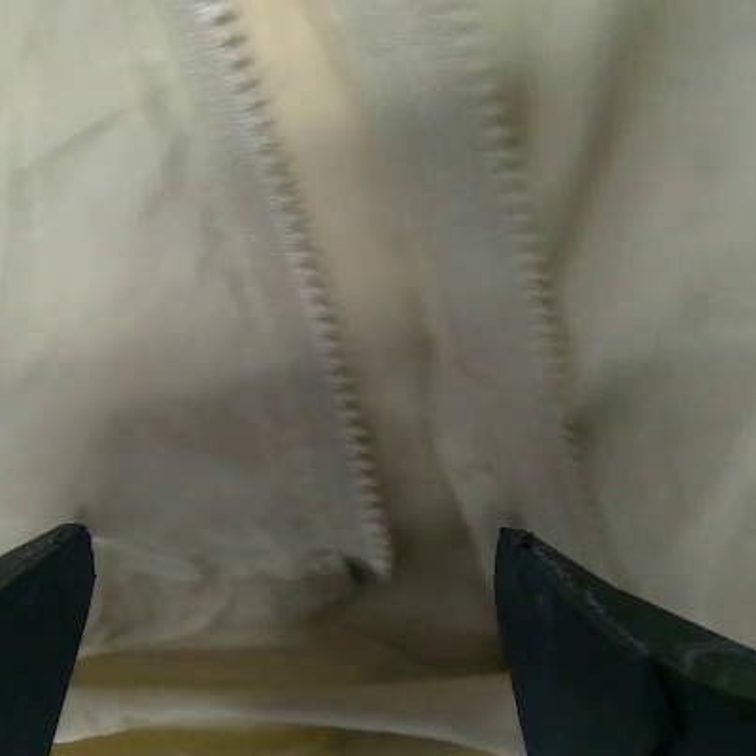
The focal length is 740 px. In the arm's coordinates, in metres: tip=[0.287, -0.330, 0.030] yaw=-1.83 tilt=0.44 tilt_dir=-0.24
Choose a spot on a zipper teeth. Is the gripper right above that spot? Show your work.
Zipper teeth: pixel (299, 256)
Where the gripper would land: (291, 529)
Gap right in the image ≈ 0.003 m
Gap up in the image ≈ 0.057 m
Image right, in the arm's axes = (cos(yaw), sin(yaw)) = (cos(-1.83), sin(-1.83)) = (-0.256, -0.967)
Image up, in the arm's axes = (-sin(yaw), cos(yaw)) = (0.967, -0.256)
Move = gap right · image right + gap up · image up = 0.003 · (-0.256, -0.967) + 0.057 · (0.967, -0.256) = (0.054, -0.017) m
Target = tip + move = (0.287, -0.330) + (0.054, -0.017) = (0.341, -0.347) m
Length of the move = √(0.054² + (-0.017)²) = 0.057 m
Lined up (within 0.02 m)? 0.057 ≥ 0.02, so no
